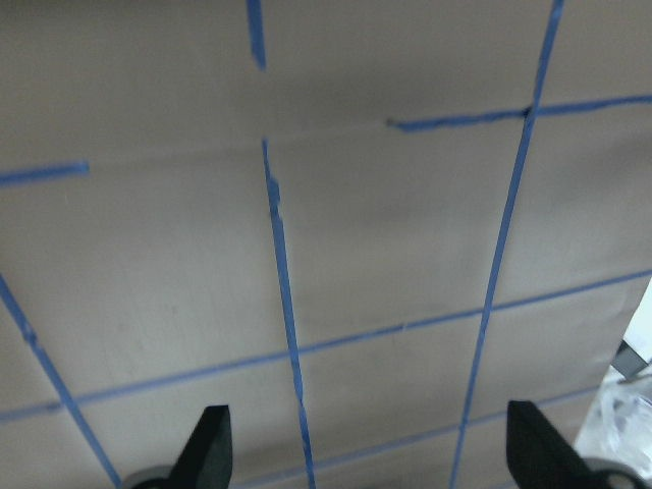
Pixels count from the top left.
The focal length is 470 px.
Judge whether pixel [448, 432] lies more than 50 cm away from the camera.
Yep.
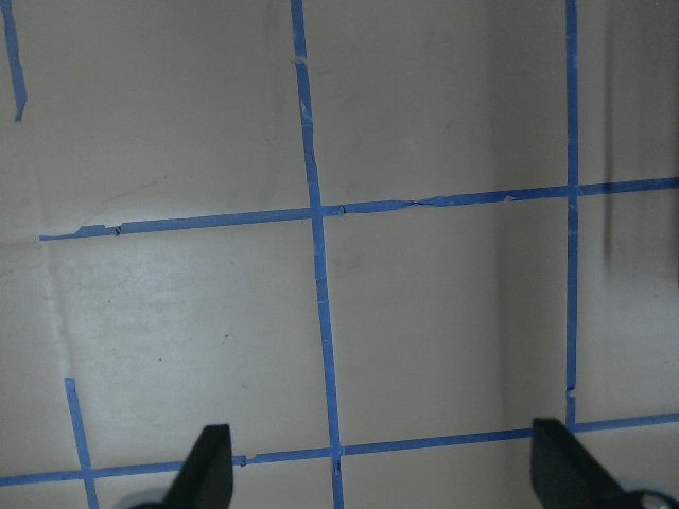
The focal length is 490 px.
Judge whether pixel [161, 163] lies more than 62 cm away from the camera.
Nope.
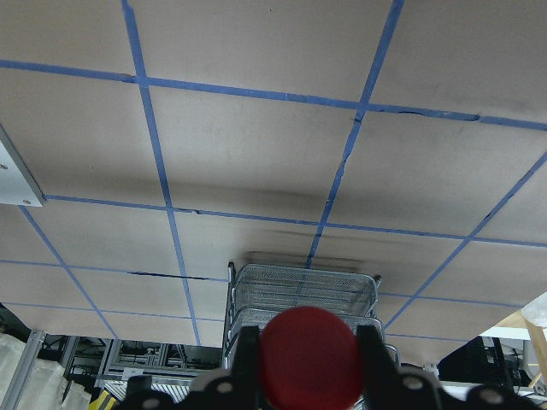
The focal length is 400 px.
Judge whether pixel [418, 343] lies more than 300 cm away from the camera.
Nope.
